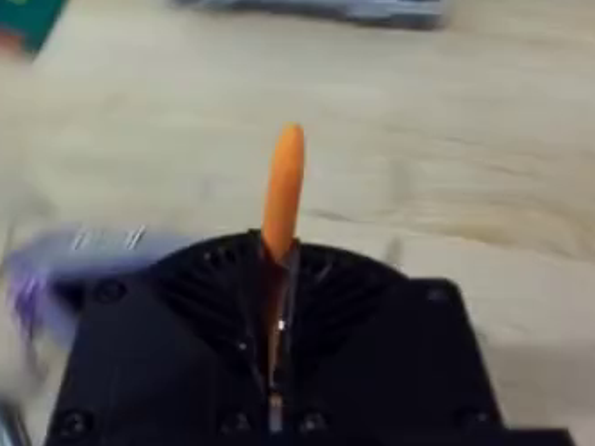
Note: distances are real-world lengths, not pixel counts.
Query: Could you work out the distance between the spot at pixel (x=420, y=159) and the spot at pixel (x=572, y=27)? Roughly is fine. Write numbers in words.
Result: thirteen centimetres
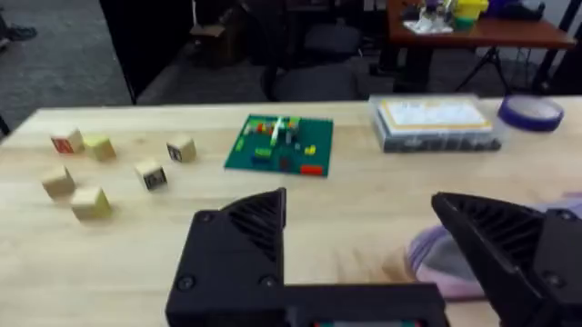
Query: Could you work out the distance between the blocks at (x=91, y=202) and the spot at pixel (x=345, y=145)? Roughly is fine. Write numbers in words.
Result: thirty-nine centimetres
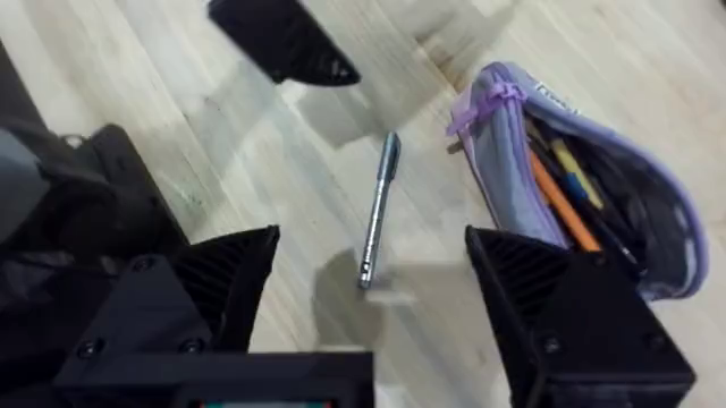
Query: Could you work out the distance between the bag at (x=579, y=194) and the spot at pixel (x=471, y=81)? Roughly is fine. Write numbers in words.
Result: fourteen centimetres
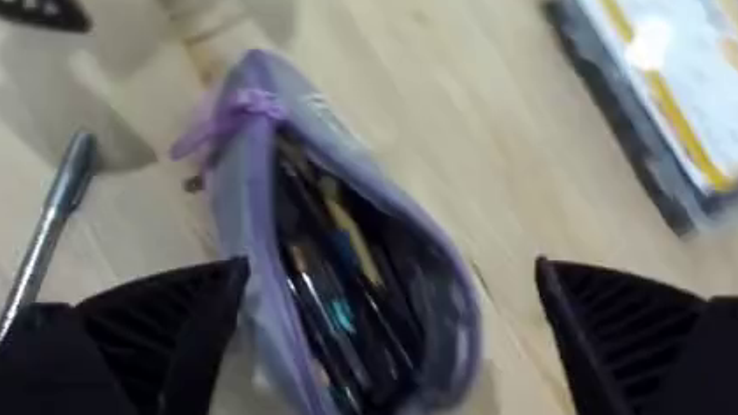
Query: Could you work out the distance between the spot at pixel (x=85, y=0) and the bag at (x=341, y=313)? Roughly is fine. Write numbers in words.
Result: twenty-four centimetres
